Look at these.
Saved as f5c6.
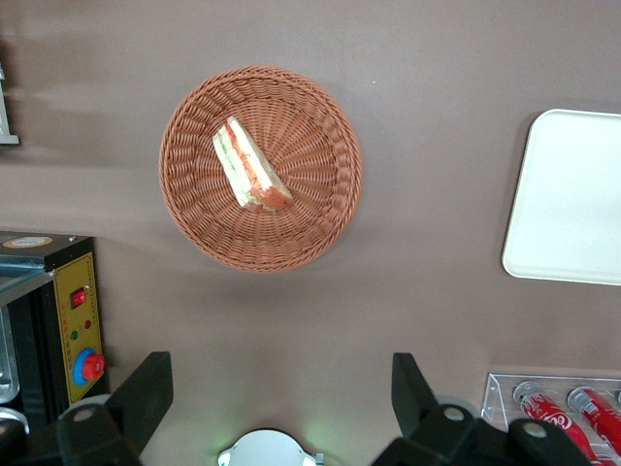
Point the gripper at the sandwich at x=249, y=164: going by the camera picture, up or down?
up

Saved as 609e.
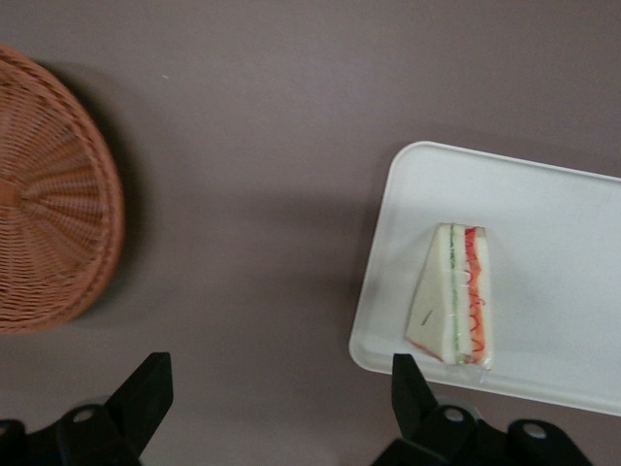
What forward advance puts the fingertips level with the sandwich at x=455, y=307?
approx. 18 centimeters

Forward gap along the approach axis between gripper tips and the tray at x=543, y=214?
approx. 24 centimeters

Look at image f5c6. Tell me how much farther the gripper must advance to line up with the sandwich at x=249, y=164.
approx. 35 centimeters

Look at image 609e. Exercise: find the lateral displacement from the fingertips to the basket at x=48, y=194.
left: 27 centimeters

